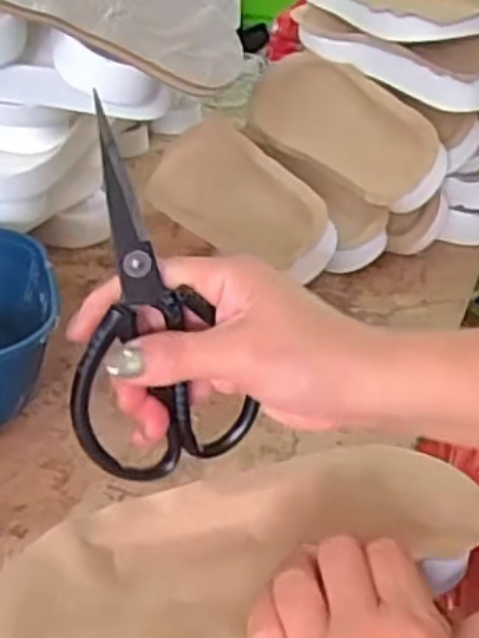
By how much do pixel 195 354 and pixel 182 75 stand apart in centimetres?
25.5

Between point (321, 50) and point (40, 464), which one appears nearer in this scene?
point (40, 464)

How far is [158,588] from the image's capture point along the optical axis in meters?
0.35

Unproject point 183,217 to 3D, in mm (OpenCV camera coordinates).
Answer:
(-53, -94, 729)

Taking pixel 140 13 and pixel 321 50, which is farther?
pixel 321 50

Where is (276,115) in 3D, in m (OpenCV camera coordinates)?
(0.036, -0.199, 0.767)

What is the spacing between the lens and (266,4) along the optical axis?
5.114 ft

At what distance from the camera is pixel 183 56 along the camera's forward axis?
0.52m

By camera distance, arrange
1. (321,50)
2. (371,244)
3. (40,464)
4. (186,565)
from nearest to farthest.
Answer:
1. (186,565)
2. (40,464)
3. (371,244)
4. (321,50)

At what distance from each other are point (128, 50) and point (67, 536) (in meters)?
0.31

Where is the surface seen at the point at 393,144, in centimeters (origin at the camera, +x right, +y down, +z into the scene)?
(13.1, -14.7, 66.4)

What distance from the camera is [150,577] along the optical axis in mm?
357

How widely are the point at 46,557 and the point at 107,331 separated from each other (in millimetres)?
106

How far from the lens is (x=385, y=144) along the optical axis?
670mm

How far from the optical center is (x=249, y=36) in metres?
1.33

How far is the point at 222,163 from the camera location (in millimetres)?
730

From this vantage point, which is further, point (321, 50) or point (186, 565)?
point (321, 50)

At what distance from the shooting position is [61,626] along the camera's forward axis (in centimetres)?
31.7

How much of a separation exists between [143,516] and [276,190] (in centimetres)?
36.4

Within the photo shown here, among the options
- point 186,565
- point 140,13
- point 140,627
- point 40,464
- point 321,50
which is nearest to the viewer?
point 140,627

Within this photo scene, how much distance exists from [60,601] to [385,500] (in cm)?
16.8

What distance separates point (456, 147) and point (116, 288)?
17.69 inches

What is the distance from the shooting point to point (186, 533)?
1.242 ft
